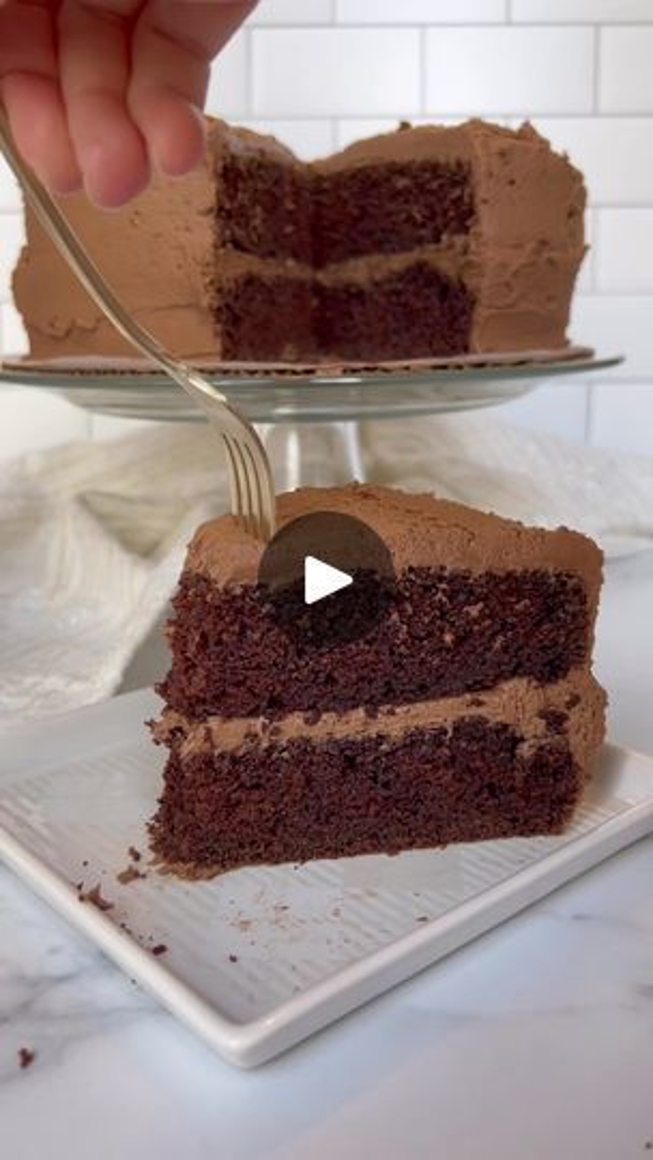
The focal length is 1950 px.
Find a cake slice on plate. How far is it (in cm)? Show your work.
Pixel: (381, 697)
Opposite edges: (166, 765), (591, 628)
Size in the image = sqrt((591 - 166)**2 + (765 - 628)**2) = 447 px
Actual size ~ 11.0 cm
Depth = focal length * actual size / size in the image = 1950 * 11.0 / 447 = 48.0 cm
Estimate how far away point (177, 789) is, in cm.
47.5
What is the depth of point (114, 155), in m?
0.42
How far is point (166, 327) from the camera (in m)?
0.69
